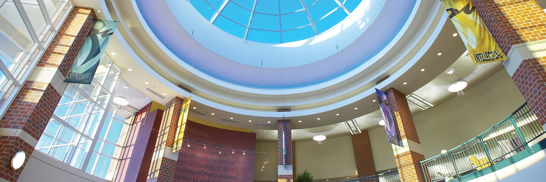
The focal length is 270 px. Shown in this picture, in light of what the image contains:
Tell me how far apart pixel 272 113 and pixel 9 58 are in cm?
1426

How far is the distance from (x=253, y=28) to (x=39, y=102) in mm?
14859

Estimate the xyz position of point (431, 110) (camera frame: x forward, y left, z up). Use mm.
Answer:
(21219, -12274, -1530)

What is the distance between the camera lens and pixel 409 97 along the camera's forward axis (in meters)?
19.8

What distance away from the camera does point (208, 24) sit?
64.0 ft

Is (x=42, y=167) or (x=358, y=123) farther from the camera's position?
(x=358, y=123)

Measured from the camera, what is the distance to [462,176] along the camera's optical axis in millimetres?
10867

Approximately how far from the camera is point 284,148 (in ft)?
59.8

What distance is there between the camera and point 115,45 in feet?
43.9

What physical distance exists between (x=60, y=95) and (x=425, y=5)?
52.1ft

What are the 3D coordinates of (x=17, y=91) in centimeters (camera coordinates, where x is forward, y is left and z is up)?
(865, 805, 0)

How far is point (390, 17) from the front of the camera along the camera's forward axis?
52.0 ft

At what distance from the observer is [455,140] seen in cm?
1909

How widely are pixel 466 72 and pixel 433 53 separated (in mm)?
6160

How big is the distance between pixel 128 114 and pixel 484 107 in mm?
24507

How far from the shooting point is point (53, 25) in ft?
32.6

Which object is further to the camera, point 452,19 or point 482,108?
point 482,108

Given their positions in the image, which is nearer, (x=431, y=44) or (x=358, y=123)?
(x=431, y=44)

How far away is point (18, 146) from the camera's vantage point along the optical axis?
806 centimetres

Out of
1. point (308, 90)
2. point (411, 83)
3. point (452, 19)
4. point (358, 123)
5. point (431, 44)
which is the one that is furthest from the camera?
point (358, 123)

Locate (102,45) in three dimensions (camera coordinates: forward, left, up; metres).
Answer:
(11.06, 6.87, 1.83)

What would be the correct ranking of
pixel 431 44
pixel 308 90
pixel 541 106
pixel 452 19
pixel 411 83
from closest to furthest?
pixel 541 106 → pixel 452 19 → pixel 431 44 → pixel 411 83 → pixel 308 90

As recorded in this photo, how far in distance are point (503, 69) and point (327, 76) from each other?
10.9m
